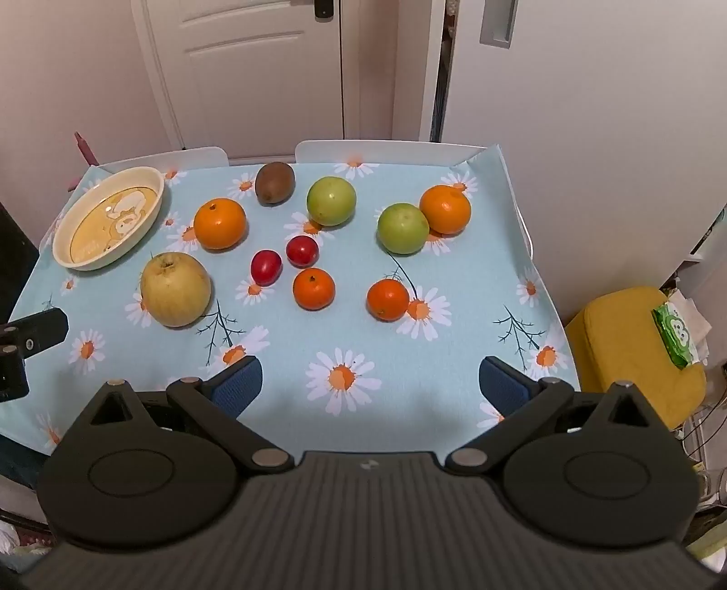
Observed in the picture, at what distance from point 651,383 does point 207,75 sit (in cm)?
177.4

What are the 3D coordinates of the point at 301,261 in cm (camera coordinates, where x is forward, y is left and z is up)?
(33.9, 6.8, 2.5)

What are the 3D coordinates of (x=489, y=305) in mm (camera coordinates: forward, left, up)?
(326, -121, -20)

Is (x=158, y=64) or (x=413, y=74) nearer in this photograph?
(x=413, y=74)

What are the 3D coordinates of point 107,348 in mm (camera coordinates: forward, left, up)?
(284, 284, -68)

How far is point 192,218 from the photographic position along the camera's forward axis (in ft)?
1.30

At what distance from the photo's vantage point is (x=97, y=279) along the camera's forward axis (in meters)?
0.34

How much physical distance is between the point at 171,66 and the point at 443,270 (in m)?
1.39

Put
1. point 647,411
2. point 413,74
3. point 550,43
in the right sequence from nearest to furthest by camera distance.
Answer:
1. point 647,411
2. point 550,43
3. point 413,74

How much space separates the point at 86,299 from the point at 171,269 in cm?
18.7

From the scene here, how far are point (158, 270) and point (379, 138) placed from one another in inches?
49.19

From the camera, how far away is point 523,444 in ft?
0.20

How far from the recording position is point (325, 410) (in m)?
0.27

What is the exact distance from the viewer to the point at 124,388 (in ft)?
0.24

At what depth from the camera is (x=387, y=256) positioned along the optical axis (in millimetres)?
362

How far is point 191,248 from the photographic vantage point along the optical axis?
14.43 inches

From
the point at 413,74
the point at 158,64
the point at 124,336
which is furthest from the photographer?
the point at 158,64

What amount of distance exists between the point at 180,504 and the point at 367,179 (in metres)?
0.44

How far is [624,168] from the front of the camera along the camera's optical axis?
49.3cm

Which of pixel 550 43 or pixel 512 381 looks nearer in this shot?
pixel 512 381

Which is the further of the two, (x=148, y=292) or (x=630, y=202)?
(x=630, y=202)

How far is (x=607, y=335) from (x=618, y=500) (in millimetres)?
834

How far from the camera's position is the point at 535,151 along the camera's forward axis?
49.8cm
